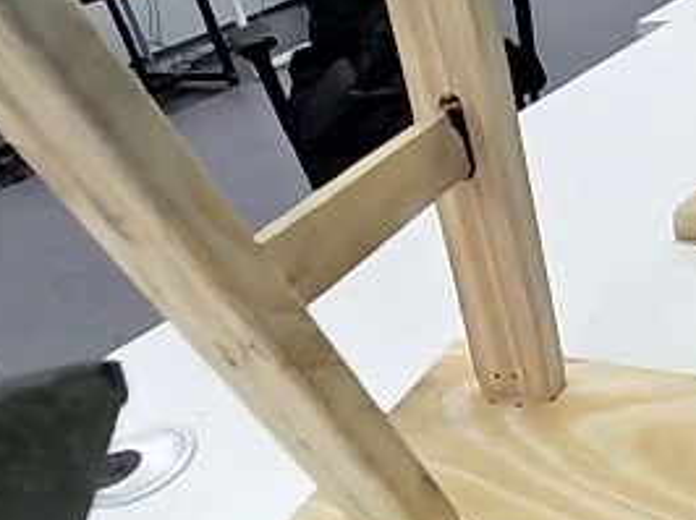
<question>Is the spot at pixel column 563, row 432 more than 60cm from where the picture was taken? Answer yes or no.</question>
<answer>no</answer>
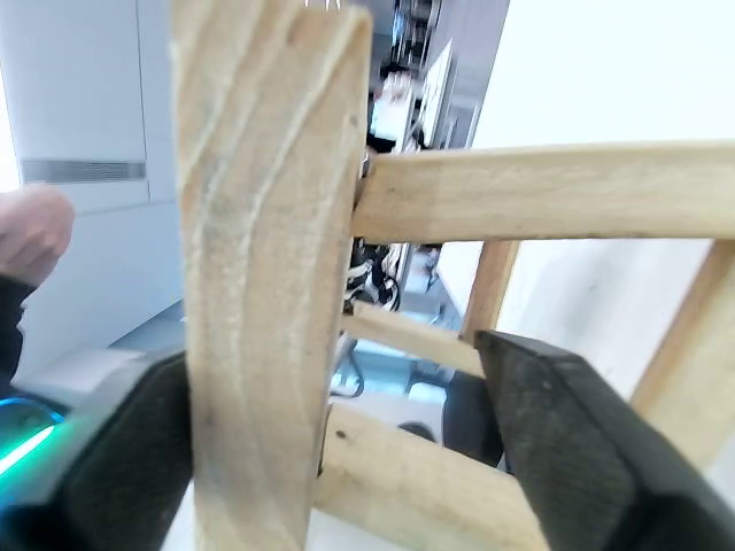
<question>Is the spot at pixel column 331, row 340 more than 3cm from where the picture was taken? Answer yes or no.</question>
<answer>yes</answer>
